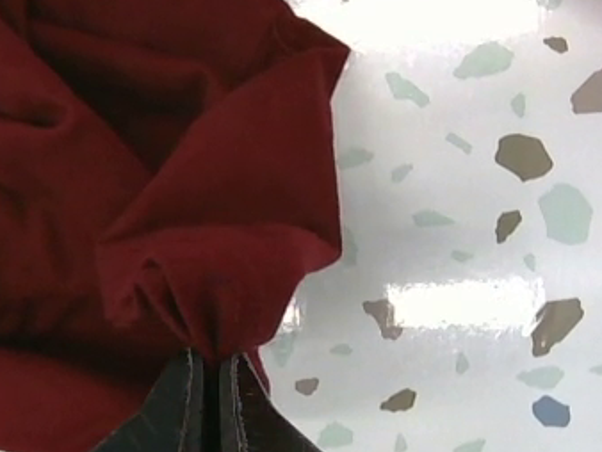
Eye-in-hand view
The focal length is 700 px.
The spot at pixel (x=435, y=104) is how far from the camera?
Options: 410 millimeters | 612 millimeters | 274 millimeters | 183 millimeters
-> 274 millimeters
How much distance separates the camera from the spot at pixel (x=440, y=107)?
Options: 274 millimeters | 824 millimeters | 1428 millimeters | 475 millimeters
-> 274 millimeters
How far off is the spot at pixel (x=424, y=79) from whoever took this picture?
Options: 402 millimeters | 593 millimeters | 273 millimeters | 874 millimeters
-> 273 millimeters
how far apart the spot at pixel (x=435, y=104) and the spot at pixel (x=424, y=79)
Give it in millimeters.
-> 10 millimeters
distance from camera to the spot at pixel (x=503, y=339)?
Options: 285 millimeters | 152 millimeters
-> 285 millimeters
